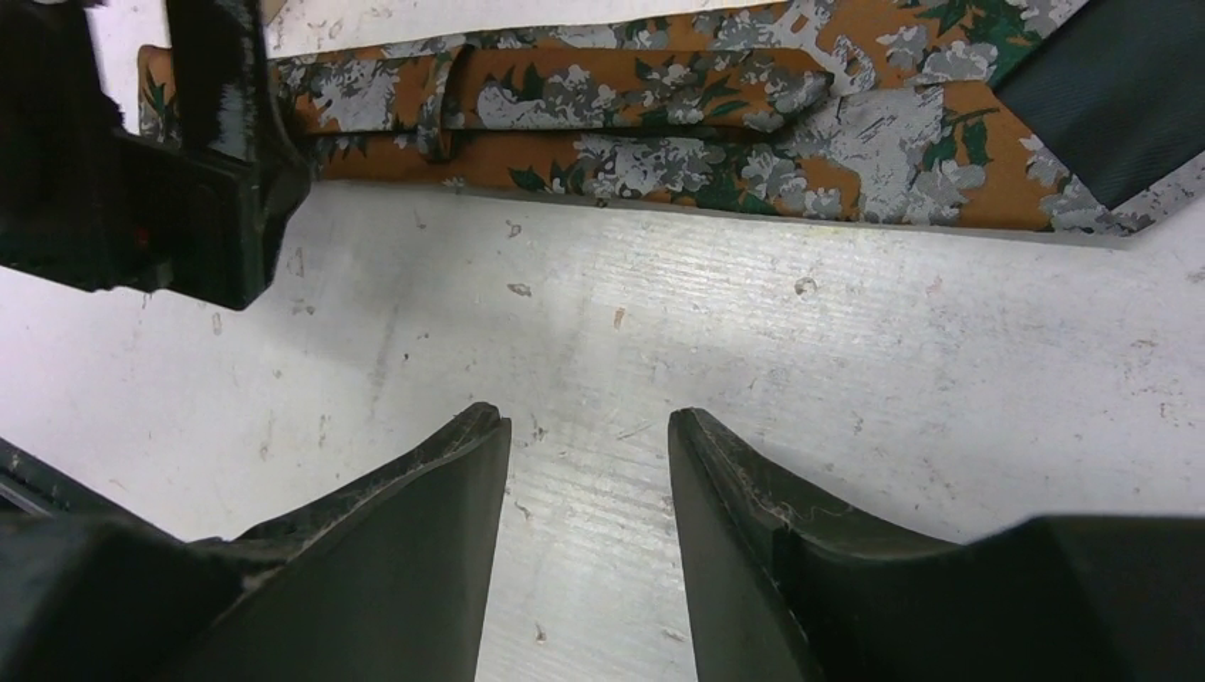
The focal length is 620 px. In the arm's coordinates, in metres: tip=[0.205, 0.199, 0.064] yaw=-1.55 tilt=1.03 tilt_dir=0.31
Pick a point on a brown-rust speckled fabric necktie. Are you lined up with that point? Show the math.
Brown-rust speckled fabric necktie: pixel (813, 110)
Going straight down, the gripper lands at: (667, 410)
Gap right in the image ~ 0.050 m
Gap up in the image ~ 0.095 m
Image right, in the arm's axes = (cos(yaw), sin(yaw)) = (cos(-1.55), sin(-1.55)) = (0.021, -1.000)
Image up, in the arm's axes = (-sin(yaw), cos(yaw)) = (1.000, 0.021)
Move = gap right * image right + gap up * image up = 0.050 * (0.021, -1.000) + 0.095 * (1.000, 0.021) = (0.096, -0.048) m
Goal = tip + move = (0.205, 0.199) + (0.096, -0.048) = (0.301, 0.151) m
Distance to move = sqrt(0.096**2 + (-0.048)**2) = 0.107 m
Lined up (within 0.02 m)? 0.107 >= 0.02, so no
